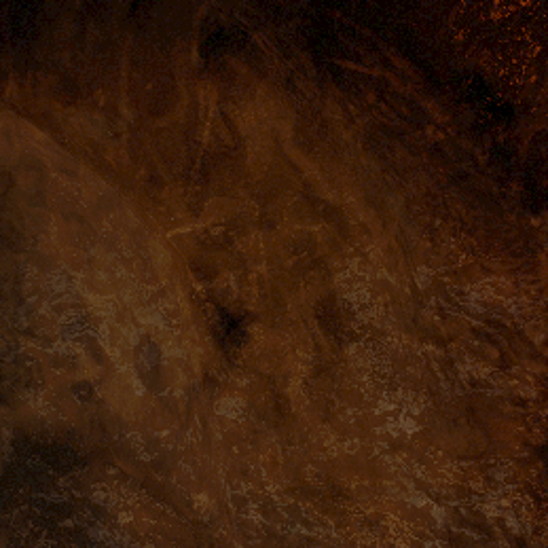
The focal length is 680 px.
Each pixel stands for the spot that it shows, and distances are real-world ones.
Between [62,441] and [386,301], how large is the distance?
2020 mm

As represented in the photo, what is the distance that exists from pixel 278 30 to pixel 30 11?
74cm

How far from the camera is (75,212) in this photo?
351 cm

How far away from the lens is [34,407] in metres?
3.65

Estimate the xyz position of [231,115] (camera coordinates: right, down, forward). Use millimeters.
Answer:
(-140, -565, 2371)

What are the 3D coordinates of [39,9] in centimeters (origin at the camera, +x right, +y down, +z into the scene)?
(-69, -80, 206)

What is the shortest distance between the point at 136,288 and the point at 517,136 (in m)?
2.01

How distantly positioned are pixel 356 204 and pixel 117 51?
0.95 m

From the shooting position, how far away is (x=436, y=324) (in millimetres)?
2140

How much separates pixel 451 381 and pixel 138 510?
1798mm

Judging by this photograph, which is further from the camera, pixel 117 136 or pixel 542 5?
pixel 117 136

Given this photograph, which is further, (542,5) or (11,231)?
(11,231)

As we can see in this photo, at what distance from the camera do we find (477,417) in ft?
6.91

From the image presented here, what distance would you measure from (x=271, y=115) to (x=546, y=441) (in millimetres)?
1397

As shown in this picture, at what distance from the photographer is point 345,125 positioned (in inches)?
84.5

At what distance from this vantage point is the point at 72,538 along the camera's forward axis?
366 centimetres

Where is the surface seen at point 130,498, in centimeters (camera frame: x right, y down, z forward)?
(-65, 103, 332)

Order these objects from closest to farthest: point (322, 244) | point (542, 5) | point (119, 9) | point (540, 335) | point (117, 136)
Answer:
point (542, 5)
point (540, 335)
point (119, 9)
point (117, 136)
point (322, 244)

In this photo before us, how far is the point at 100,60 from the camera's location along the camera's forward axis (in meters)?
2.22

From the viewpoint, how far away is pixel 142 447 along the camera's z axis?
10.8 ft

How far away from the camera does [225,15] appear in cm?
213

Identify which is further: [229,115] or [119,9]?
[229,115]

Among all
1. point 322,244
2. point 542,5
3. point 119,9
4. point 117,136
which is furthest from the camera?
point 322,244
